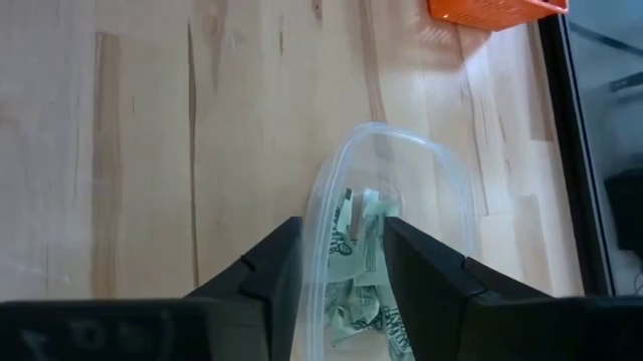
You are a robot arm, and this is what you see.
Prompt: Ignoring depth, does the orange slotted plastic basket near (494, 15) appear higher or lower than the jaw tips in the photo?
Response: higher

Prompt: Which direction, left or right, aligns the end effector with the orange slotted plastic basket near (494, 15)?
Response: right

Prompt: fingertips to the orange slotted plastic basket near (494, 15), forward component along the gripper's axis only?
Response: approx. 8.1 inches

